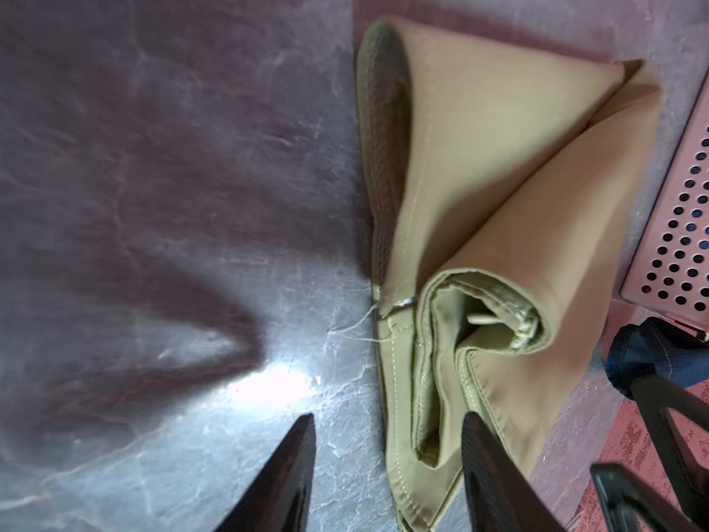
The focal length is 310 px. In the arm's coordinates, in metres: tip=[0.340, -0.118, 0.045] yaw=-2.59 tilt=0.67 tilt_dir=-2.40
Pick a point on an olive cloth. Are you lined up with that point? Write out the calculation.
Olive cloth: pixel (509, 138)
Going straight down, the gripper lands at: (326, 365)
Offset right in the image ≈ 0.070 m
Offset up in the image ≈ 0.078 m
Image right, in the arm's axes = (cos(yaw), sin(yaw)) = (cos(-2.59), sin(-2.59)) = (-0.852, -0.524)
Image up, in the arm's axes = (-sin(yaw), cos(yaw)) = (0.524, -0.852)
Move = offset right × image right + offset up × image up = 0.070 × (-0.852, -0.524) + 0.078 × (0.524, -0.852) = (-0.019, -0.103) m
Goal = tip + move = (0.340, -0.118) + (-0.019, -0.103) = (0.321, -0.221) m
Distance to move = √((-0.019)² + (-0.103)²) = 0.105 m
Lined up (within 0.02 m)? 0.105 ≥ 0.02, so no
